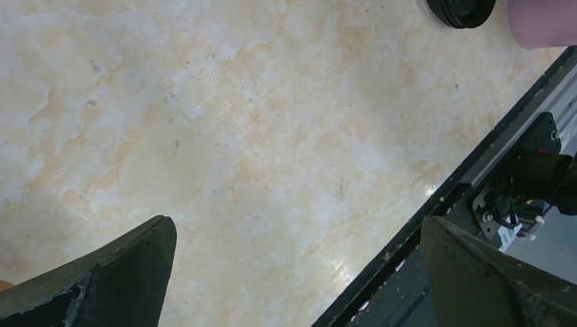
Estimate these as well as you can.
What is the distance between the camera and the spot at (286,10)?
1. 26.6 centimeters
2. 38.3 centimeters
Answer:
2
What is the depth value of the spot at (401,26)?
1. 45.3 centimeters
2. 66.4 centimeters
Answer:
1
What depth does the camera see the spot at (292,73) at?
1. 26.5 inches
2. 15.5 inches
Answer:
2
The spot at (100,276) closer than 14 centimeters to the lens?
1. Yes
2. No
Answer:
1
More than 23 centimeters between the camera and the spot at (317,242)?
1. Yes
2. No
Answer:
1
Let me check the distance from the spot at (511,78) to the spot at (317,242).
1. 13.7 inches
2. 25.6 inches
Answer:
1
